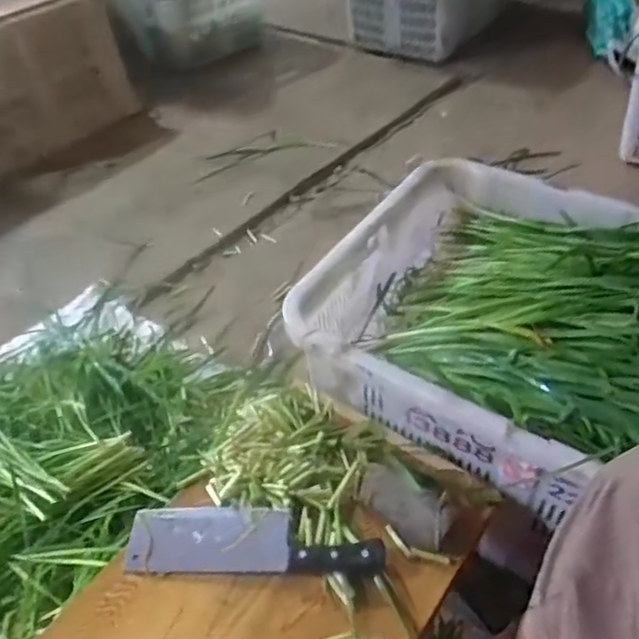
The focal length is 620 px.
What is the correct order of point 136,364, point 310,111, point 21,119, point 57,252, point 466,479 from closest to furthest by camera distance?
point 466,479, point 136,364, point 57,252, point 21,119, point 310,111

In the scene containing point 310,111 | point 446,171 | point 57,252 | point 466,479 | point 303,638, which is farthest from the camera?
point 310,111

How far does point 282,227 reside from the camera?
1649 millimetres

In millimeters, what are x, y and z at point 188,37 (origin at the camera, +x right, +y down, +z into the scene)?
(-519, -1122, 2479)

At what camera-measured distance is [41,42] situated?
74.24 inches

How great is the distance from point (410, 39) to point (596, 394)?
6.911ft

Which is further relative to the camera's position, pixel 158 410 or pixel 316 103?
pixel 316 103

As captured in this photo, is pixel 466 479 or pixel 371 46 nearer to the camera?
pixel 466 479

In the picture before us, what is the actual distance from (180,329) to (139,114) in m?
1.155

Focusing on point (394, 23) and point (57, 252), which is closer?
point (57, 252)

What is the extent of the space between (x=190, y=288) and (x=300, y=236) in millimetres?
313

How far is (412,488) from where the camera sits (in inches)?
27.57

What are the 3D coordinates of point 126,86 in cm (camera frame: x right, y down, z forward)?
(-66.7, -80.4, 214.8)

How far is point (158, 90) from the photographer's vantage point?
243.0cm

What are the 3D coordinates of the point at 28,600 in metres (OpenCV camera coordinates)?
(-0.407, 0.393, 0.872)

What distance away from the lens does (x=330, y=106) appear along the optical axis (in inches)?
92.89

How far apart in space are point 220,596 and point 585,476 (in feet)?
1.273

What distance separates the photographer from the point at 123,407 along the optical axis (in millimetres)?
1100

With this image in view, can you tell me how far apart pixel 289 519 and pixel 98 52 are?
1.845 metres

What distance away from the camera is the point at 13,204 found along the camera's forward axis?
1.868 meters

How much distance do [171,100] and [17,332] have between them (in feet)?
4.364

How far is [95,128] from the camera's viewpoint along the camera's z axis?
2073 mm

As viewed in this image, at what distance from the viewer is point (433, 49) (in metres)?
2.420
